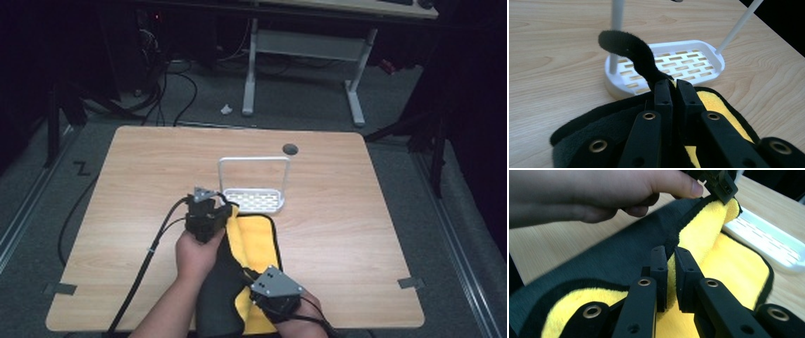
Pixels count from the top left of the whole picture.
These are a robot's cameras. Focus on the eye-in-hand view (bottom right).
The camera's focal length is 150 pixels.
Tell me whether the cloth near (732, 261) is closer to the camera than the surface at (706, 295). True or false?
Answer:
False.
Estimate how far from the lens the surface at (573, 275) is. (in cm) Round it. Reply in plain English.
Answer:
From the lens, the surface at (573, 275) is about 16cm away.
Need the farther of the surface at (610, 282) and the surface at (527, 222) from the camera. Reply in plain English.
Answer:
Between the surface at (610, 282) and the surface at (527, 222), the more distant from the lens is the surface at (610, 282).
Which is the more faraway one, the surface at (534, 189) or the surface at (736, 245)? Reply in plain English.
Answer:
Of the two, the surface at (534, 189) and the surface at (736, 245), the farther is the surface at (736, 245).
is the surface at (546, 277) further away than 8cm from cam
True or false?
Answer:
True.
Please compute the straight-line distance between the surface at (706, 295) and the cloth near (732, 261). (in cm) Round it. Reply in plain English.
Answer:
Measured point to point, the surface at (706, 295) and the cloth near (732, 261) are 19cm apart.
